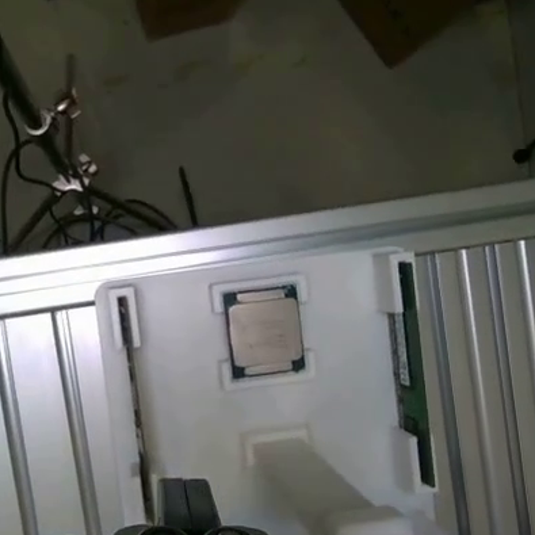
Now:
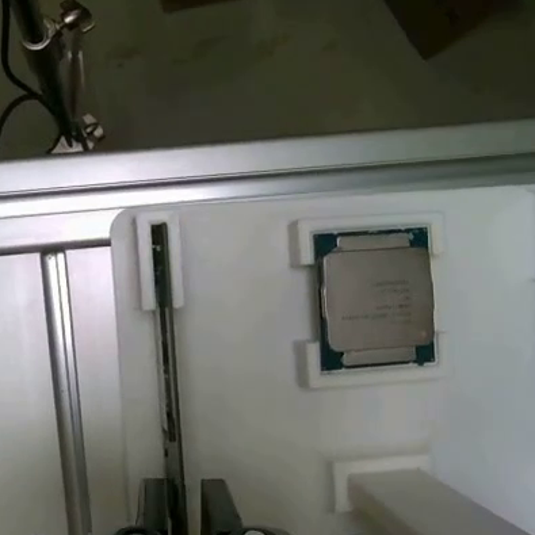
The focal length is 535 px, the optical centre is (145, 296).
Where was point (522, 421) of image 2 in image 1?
[369, 404]
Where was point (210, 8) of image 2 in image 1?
[189, 35]
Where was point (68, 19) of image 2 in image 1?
[60, 107]
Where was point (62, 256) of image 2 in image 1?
[65, 312]
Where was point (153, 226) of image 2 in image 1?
[118, 298]
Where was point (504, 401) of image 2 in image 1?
[356, 391]
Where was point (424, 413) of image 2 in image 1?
[303, 402]
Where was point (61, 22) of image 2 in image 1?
[55, 110]
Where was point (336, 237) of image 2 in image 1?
[236, 294]
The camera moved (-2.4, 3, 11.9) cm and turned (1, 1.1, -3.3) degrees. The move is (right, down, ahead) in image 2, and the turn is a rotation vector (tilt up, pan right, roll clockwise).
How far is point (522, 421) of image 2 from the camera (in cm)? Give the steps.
Same point in image 1: (369, 404)
Lens distortion: too large to triangulate
Depth ≈ 21.6 cm
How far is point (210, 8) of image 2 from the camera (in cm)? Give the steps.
Same point in image 1: (189, 35)
Lens distortion: small
With the camera's turn undone = (189, 35) rotated by (-1, -1.1, 3.3) degrees = (193, 50)
Parallax in y = 50 − 8 = 42 px
Pixels from centre = 50 − 296 = -246 px
Depth = (focal length × move down − pixels from centre × move ahead) ÷ parallax = (535 × 3 − (-246) × 11.9) ÷ 42 = (1605 − (-2927.4)) ÷ 42 = 4532.4 ÷ 42 = 107.9 cm
